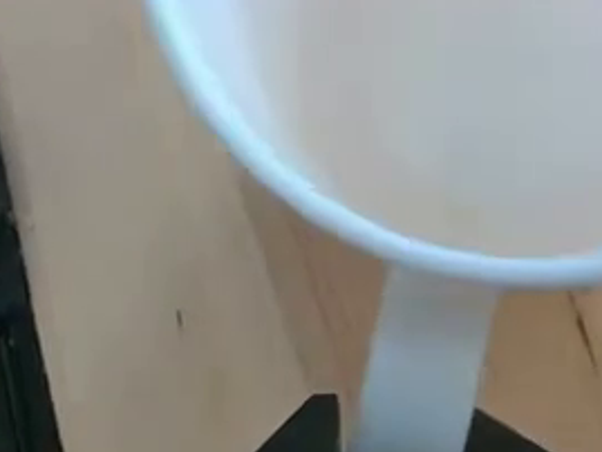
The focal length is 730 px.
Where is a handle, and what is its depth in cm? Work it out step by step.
Location: (435, 318)
Endpoints: (363, 391), (470, 415)
Size in the image = sqrt((470 - 363)^2 + (415 - 391)^2) = 110 px
Real size: about 1.3 cm
Distance from the camera = focal length * real size / size in the image = 730 * 1.3 / 110 = 8.6 cm
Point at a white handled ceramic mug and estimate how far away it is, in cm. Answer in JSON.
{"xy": [544, 90], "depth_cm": 10.3}
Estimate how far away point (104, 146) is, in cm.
20.0
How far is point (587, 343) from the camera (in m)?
0.155
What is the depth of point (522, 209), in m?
0.099
